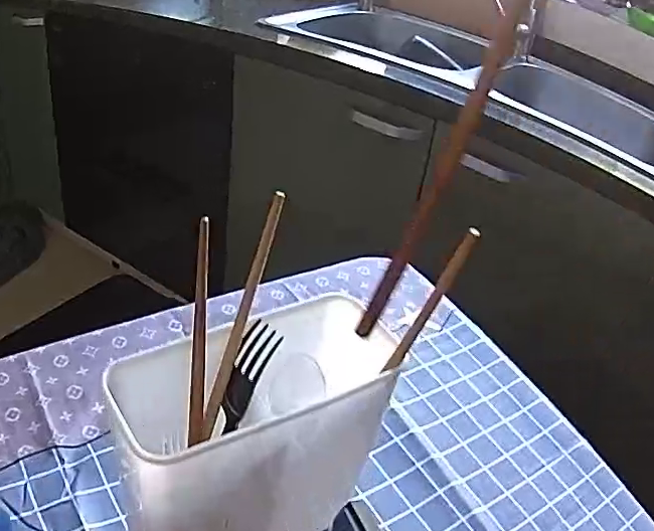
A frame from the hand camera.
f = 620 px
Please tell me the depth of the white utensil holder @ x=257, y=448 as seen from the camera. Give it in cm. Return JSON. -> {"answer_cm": 26}
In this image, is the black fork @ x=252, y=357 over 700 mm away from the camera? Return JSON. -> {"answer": false}
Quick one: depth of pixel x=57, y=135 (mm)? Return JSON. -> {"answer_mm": 1517}
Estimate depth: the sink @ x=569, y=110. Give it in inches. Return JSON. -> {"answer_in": 45}
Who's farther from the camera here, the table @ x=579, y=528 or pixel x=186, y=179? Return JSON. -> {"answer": "pixel x=186, y=179"}
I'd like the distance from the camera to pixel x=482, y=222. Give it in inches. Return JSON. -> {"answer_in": 38}
